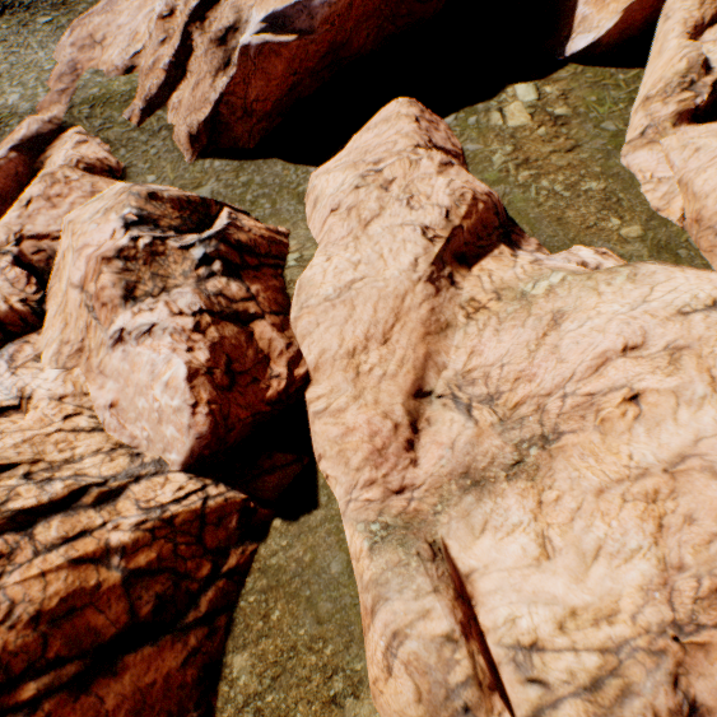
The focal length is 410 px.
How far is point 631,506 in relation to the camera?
40.5ft

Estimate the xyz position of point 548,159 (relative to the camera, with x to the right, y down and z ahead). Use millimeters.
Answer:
(11128, -11674, 25036)

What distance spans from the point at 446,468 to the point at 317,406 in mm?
5723

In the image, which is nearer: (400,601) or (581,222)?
(400,601)

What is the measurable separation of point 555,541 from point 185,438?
1322cm

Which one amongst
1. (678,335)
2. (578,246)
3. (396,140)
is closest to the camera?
(678,335)

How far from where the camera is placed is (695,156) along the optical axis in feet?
70.2

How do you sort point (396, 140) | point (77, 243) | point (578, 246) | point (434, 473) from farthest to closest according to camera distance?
1. point (396, 140)
2. point (578, 246)
3. point (77, 243)
4. point (434, 473)

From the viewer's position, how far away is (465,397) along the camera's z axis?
53.1 ft

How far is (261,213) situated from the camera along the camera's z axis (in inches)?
1020

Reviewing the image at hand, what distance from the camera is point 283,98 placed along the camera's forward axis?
2860 centimetres

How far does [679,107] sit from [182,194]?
26.4 meters

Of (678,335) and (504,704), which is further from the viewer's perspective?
(678,335)

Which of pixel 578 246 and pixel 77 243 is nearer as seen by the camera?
pixel 77 243

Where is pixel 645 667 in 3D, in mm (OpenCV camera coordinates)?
(7478, 8123, 10766)

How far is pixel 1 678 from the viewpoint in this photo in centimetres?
1040

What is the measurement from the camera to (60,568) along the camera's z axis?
12.0 metres

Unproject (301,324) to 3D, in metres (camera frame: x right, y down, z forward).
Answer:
(-2.67, -1.55, 18.69)

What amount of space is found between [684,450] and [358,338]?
11.4 m

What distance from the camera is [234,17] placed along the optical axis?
27036mm

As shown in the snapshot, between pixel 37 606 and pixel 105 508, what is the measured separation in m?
3.25

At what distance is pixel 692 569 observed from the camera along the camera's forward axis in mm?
11448

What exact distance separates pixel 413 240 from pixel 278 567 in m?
15.0
